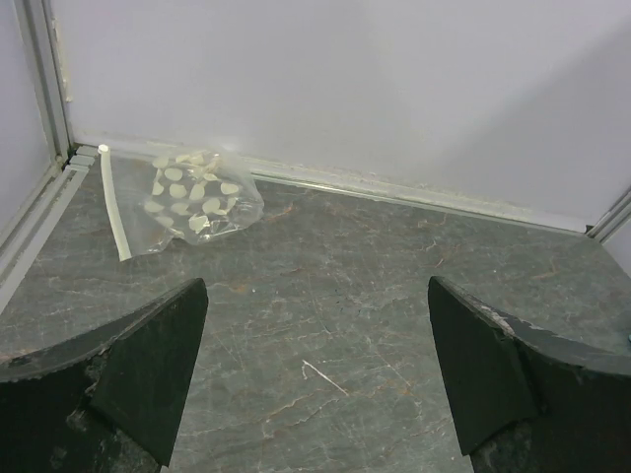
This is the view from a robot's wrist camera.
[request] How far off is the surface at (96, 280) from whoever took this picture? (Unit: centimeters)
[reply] It's about 48.5 centimeters away.
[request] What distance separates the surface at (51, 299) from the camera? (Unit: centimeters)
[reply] 45.1 centimeters, roughly.
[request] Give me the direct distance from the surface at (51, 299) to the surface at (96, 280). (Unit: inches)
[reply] roughly 2.0 inches
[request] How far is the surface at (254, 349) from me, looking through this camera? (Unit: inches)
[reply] 18.7 inches from the camera.
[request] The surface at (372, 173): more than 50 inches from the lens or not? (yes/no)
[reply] no
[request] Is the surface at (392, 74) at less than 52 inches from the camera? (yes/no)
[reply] yes
